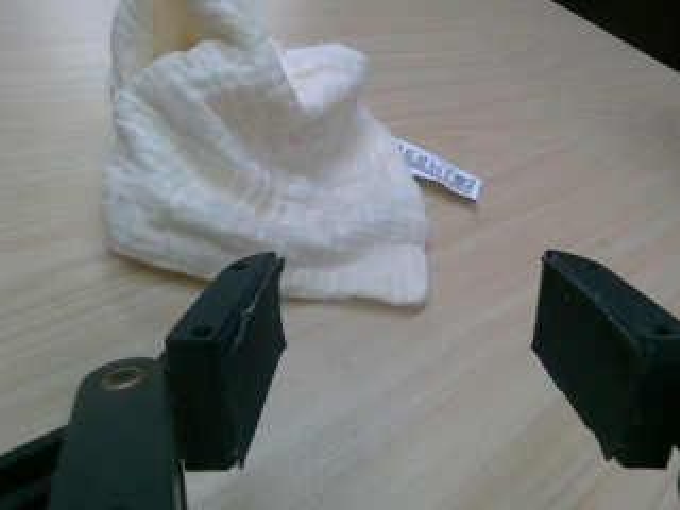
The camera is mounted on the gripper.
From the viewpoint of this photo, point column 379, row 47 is 36.5 cm away.
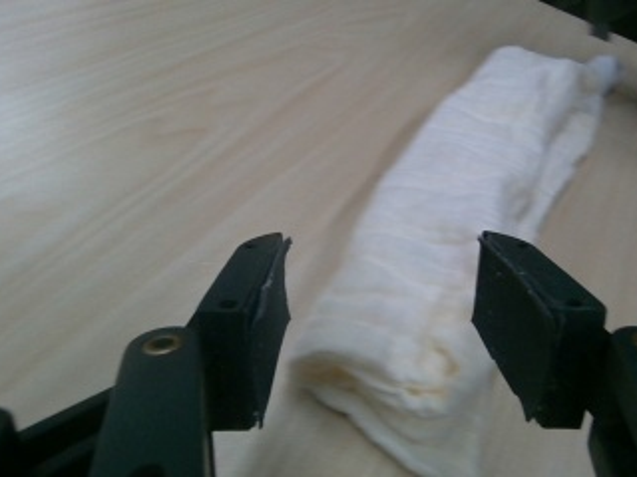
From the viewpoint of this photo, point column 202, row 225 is 18.7 cm away.
